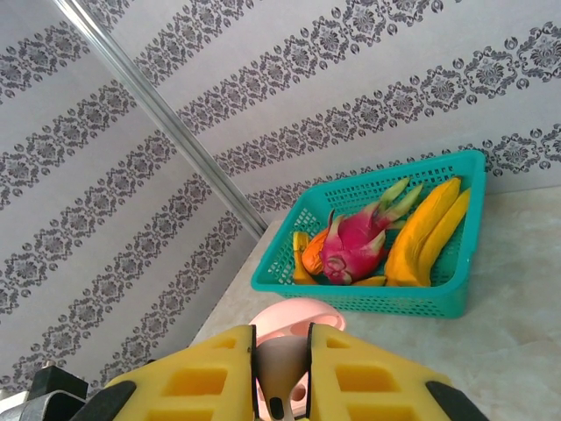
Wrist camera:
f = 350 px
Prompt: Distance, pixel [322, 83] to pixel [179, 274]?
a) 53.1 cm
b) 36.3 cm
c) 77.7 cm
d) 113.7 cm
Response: a)

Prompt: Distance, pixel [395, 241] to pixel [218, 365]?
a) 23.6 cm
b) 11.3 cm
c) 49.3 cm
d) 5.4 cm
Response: c)

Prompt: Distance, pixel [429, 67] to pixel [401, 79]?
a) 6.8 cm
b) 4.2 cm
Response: b)

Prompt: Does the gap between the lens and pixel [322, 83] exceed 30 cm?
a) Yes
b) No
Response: a)

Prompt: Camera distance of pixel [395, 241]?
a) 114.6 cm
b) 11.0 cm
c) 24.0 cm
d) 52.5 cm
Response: d)

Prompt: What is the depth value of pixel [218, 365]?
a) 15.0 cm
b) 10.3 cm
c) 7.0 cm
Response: c)

